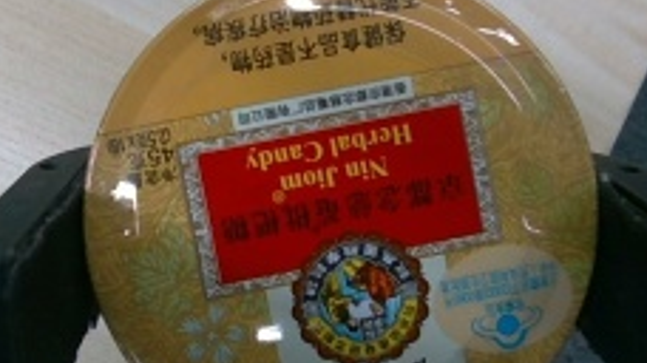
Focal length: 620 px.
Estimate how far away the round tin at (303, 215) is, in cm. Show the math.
True span ~ 6.0 cm
Opposite edges: (86, 215), (594, 215)
Span in the image = 594 - 86 = 508 px
Depth = focal length * true span / span in the image = 620 * 6.0 / 508 = 7.3 cm
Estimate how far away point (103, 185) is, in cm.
7.0
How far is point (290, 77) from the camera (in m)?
0.070
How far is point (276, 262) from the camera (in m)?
0.070
